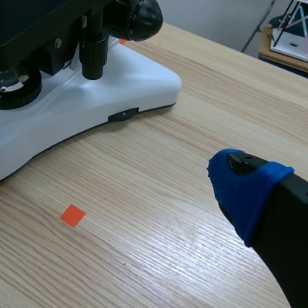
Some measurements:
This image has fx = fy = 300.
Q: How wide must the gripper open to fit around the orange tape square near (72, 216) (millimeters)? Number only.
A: 20
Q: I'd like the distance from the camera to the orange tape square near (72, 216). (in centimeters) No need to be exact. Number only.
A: 31
